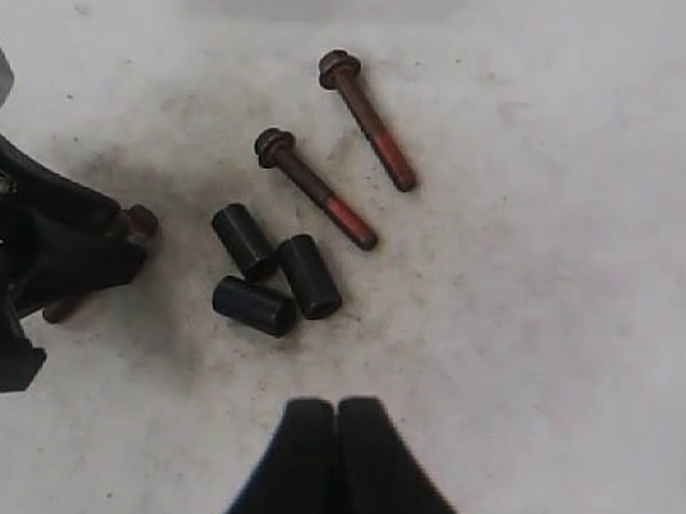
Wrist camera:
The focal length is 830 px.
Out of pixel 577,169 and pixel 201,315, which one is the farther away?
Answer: pixel 201,315
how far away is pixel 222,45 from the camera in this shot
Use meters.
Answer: approximately 0.423 meters
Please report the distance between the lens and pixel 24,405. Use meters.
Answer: approximately 0.414 meters
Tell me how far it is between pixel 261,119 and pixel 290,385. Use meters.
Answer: approximately 0.129 meters
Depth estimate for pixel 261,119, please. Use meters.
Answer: approximately 0.401 meters
